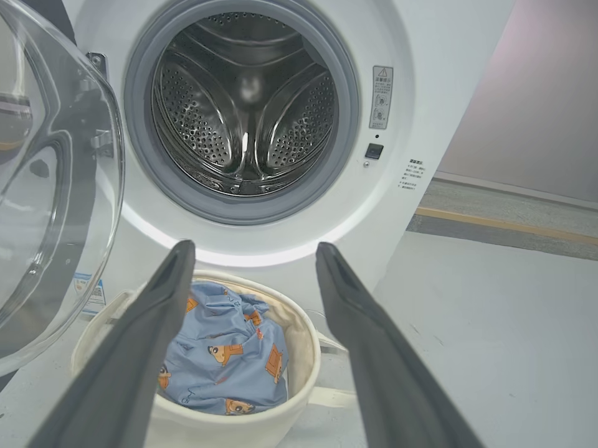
**How far from the camera would you say point (499, 93) is? Reply in plain English.**
The range from the camera to point (499, 93) is 1381 millimetres.

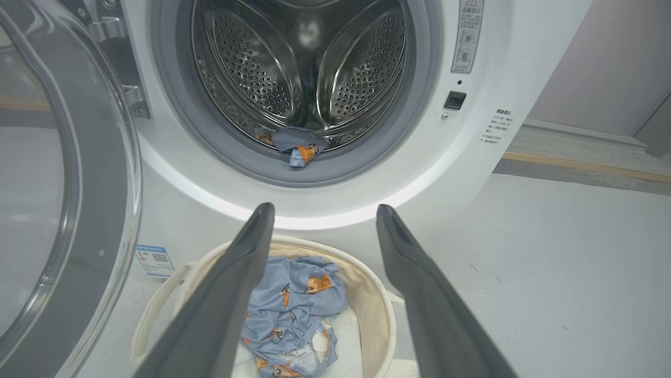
**How far from the camera would you say point (165, 50) is? Reply in plain English.**
The range from the camera to point (165, 50) is 279 millimetres.

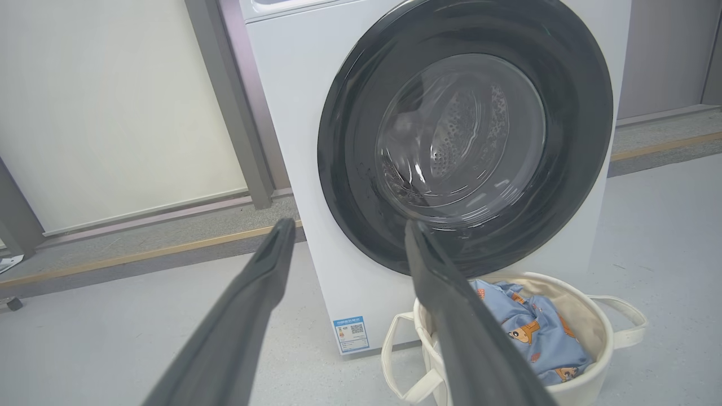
**How far from the camera would you say point (104, 113) is? Reply in plain English.**
The range from the camera to point (104, 113) is 1129 millimetres.

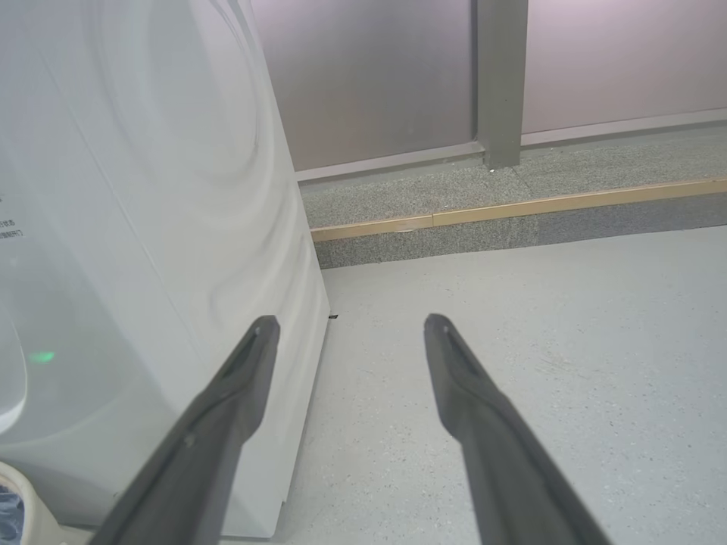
**How far from the camera would you say point (114, 24) is? Reply in plain English.**
The range from the camera to point (114, 24) is 247 millimetres.

